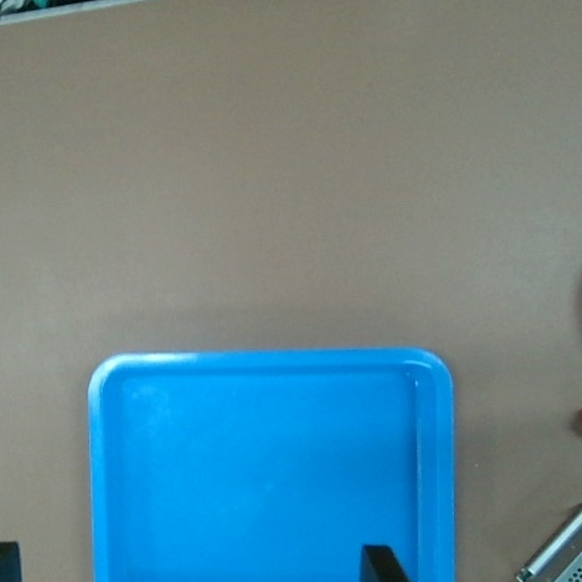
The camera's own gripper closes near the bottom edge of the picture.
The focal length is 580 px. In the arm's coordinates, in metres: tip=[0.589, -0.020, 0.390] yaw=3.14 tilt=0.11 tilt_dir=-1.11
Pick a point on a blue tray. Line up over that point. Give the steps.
Blue tray: pixel (246, 475)
Going straight down, the gripper lands at: (238, 429)
Error right in the image ≈ 0.006 m
Error up in the image ≈ -0.045 m
Image right, in the arm's axes = (cos(yaw), sin(yaw)) = (cos(3.14), sin(3.14)) = (-1.000, 0.002)
Image up, in the arm's axes = (-sin(yaw), cos(yaw)) = (-0.002, -1.000)
Move = error right · image right + error up · image up = 0.006 · (-1.000, 0.002) + (-0.045) · (-0.002, -1.000) = (-0.006, 0.045) m
Target = tip + move = (0.589, -0.020) + (-0.006, 0.045) = (0.583, 0.025) m
Length of the move = √((-0.006)² + 0.045²) = 0.045 m
Lined up already (within 0.02 m)? 0.045 ≥ 0.02, so no
